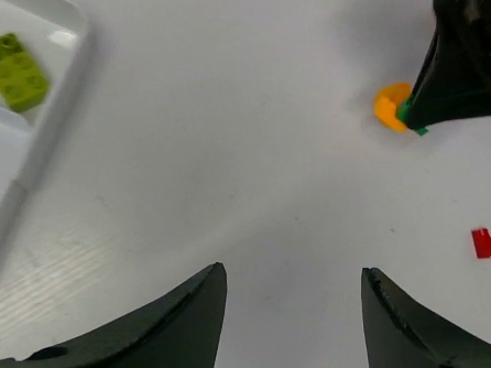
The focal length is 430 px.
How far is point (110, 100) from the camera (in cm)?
34.7
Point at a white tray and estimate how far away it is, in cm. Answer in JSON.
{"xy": [52, 121], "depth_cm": 31.0}
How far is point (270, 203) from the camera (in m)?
0.388
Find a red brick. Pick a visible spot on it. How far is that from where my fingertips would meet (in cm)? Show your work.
Where the fingertips would meet: at (291, 274), depth ≈ 14.9 cm
Red brick: at (484, 244), depth ≈ 46.0 cm
Ahead = object depth - fingertip depth = 46.0 - 14.9 = 31.1 cm
Right of the fingertips ≈ 19.4 cm
Down from the fingertips ≈ 0.5 cm
Straight-line distance = √(ahead² + right² + down²) = √(31.1² + 19.4² + 0.5²) = 36.7 cm
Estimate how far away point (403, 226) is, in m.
0.437
